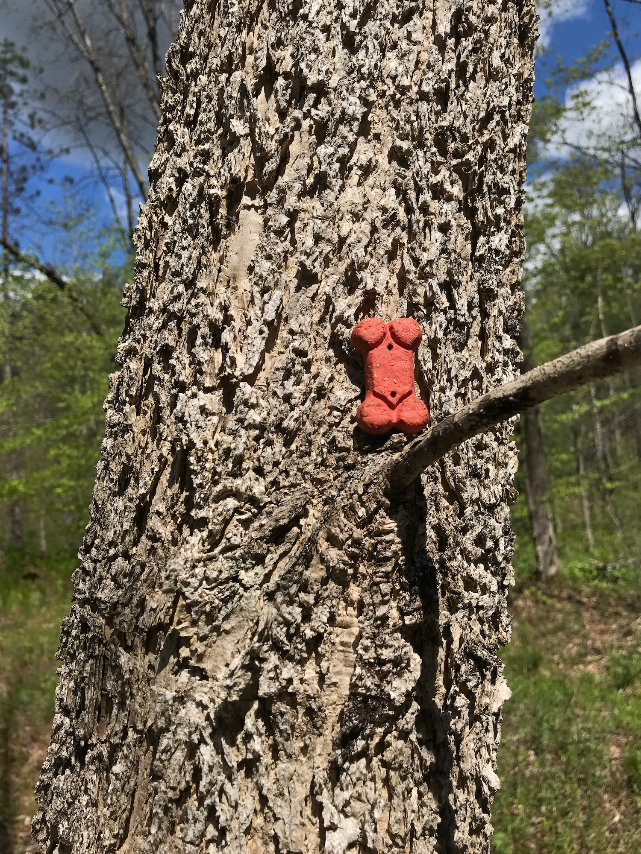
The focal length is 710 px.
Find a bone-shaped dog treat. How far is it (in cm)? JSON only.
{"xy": [389, 375], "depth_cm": 27.4}
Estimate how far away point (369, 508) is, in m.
0.272
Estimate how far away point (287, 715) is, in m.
0.265
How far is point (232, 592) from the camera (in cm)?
26.8
